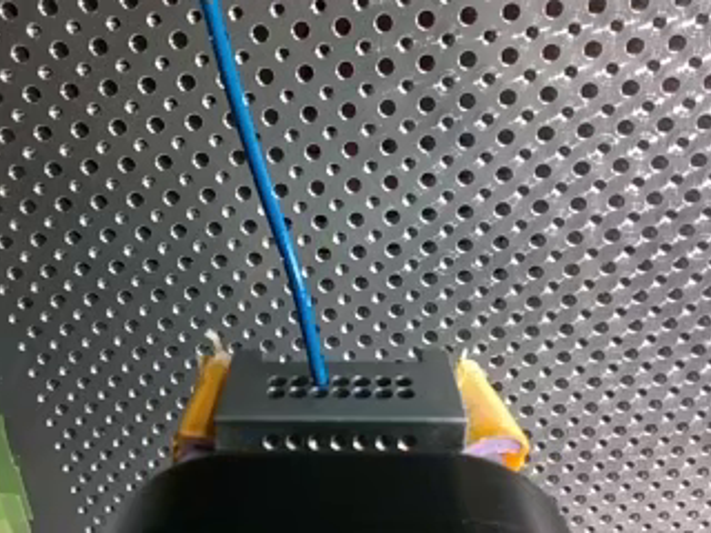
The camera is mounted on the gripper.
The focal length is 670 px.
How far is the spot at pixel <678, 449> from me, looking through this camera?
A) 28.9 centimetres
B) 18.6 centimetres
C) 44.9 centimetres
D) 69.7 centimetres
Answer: C
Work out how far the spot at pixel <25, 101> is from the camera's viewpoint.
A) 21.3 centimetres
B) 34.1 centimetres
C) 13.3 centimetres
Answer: B
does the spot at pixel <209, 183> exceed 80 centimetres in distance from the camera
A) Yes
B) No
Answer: B
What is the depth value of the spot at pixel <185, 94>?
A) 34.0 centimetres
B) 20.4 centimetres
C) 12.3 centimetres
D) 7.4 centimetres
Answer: A
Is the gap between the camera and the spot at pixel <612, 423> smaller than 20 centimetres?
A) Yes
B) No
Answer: B
